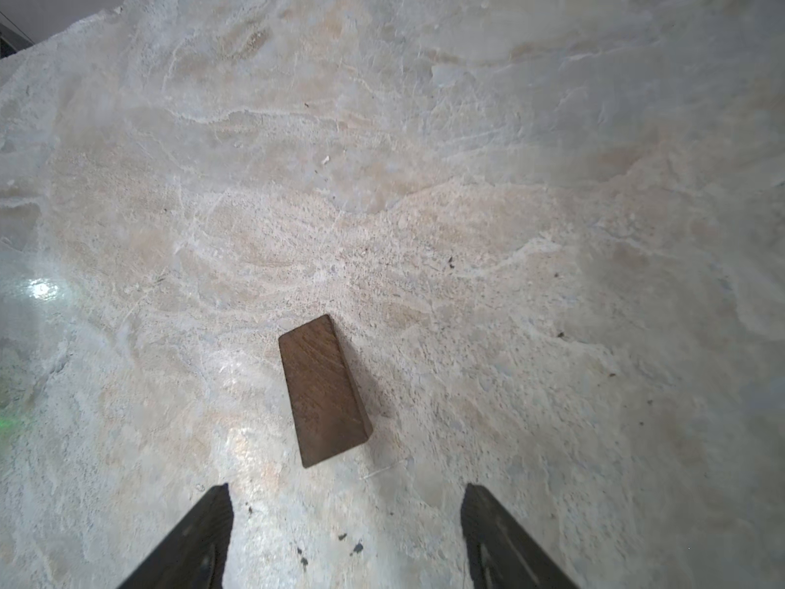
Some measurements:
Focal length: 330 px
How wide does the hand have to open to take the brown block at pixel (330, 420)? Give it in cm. 2.9 cm
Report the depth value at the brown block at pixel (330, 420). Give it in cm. 14.2 cm
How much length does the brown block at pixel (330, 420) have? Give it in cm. 6.0 cm
